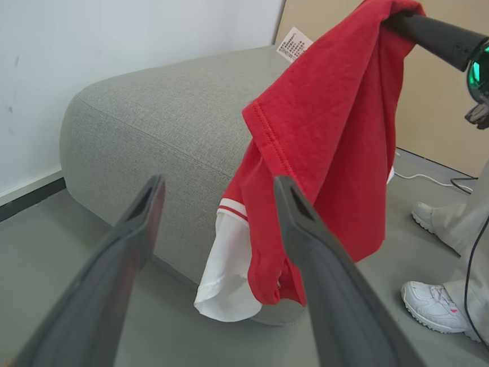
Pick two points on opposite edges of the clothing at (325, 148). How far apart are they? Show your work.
True span ≈ 13.2 cm
Edges: (252, 136), (392, 160)
Span in pixels = √((392 - 252)² + (160 - 136)²) = 142 px
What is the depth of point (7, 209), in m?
0.607
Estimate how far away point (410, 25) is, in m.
0.209
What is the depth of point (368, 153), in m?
0.237
